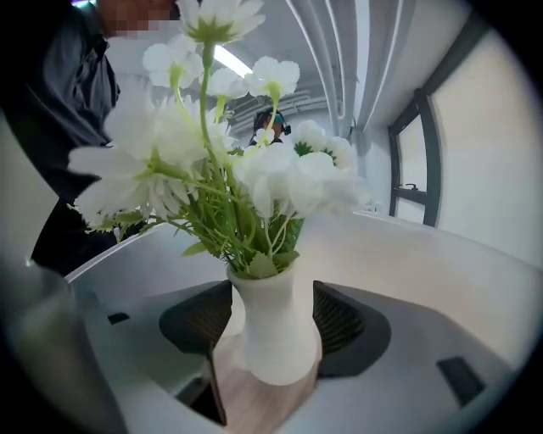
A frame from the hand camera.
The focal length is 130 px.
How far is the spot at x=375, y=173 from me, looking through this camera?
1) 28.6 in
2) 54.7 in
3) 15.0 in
2

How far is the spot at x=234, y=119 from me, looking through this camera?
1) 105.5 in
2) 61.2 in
1

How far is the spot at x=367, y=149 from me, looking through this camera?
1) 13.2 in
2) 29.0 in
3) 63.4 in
3

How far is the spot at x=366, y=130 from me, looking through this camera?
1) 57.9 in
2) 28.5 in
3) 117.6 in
1

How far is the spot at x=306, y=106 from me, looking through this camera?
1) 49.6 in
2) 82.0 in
2

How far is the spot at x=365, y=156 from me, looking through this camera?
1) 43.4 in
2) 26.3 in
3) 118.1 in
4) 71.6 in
4

